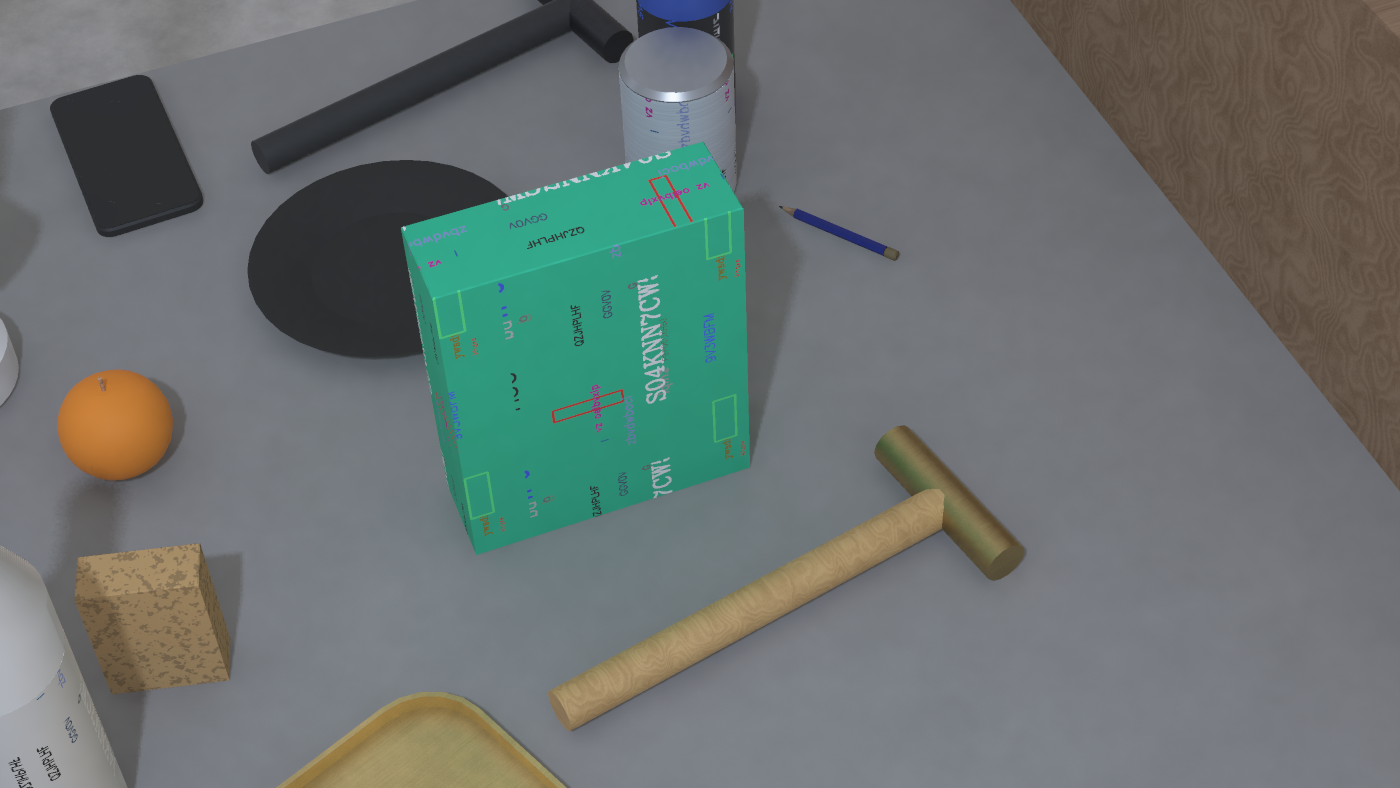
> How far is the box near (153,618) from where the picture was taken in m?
1.21
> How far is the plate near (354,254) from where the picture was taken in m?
1.49
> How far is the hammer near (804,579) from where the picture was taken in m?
1.27
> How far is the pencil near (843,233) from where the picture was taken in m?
1.48
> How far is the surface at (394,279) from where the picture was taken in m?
1.47
